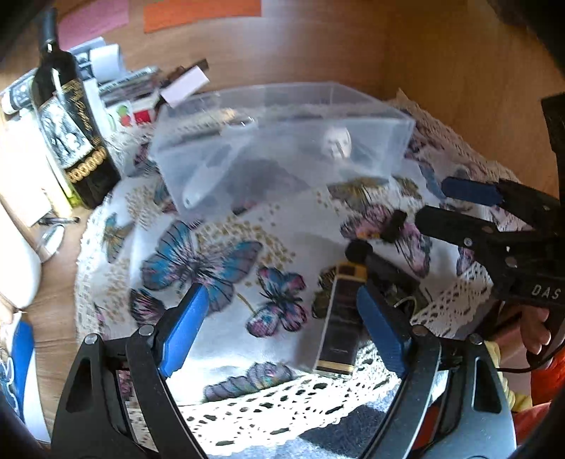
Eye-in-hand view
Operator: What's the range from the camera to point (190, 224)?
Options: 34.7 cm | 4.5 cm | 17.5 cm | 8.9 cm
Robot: 17.5 cm
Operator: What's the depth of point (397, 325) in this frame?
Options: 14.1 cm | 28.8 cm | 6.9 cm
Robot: 6.9 cm
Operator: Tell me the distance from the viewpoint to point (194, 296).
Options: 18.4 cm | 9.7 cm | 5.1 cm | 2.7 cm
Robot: 9.7 cm
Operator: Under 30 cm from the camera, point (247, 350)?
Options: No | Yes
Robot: Yes
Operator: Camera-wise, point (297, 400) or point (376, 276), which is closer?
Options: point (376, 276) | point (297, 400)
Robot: point (297, 400)
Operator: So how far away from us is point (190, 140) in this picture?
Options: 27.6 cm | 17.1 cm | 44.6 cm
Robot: 27.6 cm
